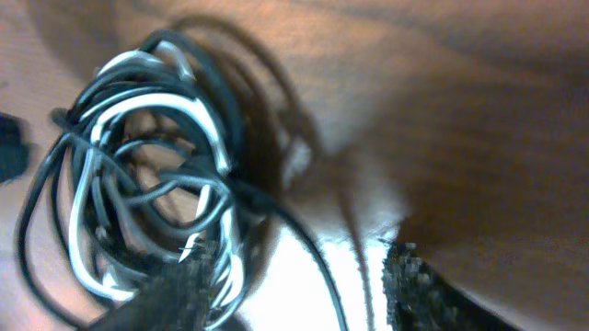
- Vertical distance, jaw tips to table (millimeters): 21
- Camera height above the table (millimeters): 97
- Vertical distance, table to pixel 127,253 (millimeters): 20
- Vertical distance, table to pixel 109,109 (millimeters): 21
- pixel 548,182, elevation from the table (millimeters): 0
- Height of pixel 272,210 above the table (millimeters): 0
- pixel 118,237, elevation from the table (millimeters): 19
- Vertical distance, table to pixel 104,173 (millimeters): 21
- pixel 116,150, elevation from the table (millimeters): 15
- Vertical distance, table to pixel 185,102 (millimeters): 17
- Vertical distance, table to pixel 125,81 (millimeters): 16
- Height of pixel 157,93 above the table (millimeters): 17
